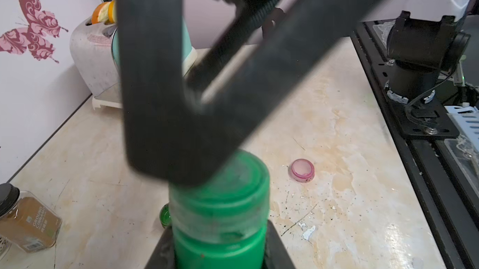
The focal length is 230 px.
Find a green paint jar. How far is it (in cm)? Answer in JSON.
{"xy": [220, 211], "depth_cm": 6.4}
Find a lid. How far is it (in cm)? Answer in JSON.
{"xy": [0, 198], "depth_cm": 30.2}
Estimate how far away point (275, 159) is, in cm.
38.6
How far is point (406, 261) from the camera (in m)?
0.26
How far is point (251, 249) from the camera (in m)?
0.07
